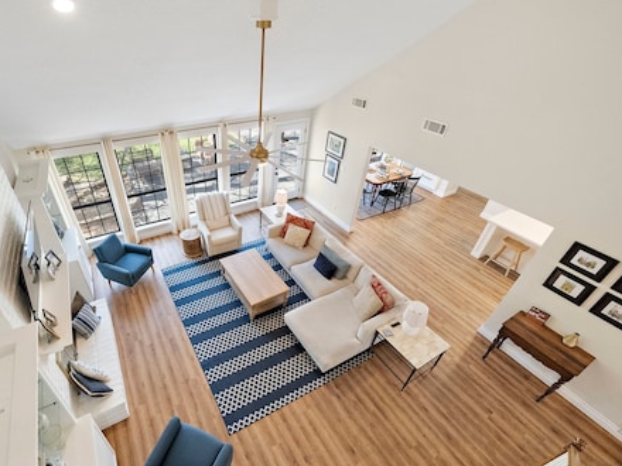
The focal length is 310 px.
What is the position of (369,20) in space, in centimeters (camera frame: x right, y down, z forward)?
(57, -231, 348)

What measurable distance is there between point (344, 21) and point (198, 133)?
334cm

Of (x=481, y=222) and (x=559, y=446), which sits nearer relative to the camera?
(x=559, y=446)

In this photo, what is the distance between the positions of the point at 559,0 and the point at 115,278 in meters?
6.17

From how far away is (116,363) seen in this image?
11.4ft

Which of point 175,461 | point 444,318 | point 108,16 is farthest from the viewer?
point 444,318

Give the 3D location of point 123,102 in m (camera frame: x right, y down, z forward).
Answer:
(-2.43, -1.68, 3.57)

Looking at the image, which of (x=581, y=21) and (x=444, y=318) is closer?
(x=581, y=21)

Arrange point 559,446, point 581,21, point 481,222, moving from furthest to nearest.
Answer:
point 481,222 > point 559,446 > point 581,21

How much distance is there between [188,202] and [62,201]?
7.54ft

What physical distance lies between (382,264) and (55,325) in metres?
5.09

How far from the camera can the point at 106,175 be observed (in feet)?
16.1

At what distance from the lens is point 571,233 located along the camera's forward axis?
3.90m

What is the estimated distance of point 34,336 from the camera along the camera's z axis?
68.9 inches

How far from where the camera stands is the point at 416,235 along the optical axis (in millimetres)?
7091

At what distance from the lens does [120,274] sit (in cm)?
441

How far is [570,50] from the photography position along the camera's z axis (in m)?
3.36

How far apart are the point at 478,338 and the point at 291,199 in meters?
4.63

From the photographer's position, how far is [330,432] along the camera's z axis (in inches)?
141

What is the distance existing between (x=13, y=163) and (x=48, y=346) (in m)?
3.10

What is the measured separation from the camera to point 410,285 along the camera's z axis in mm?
5728

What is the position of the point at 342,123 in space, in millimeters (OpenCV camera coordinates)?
(503, -2133, 6181)

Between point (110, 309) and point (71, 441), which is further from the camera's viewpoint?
point (110, 309)
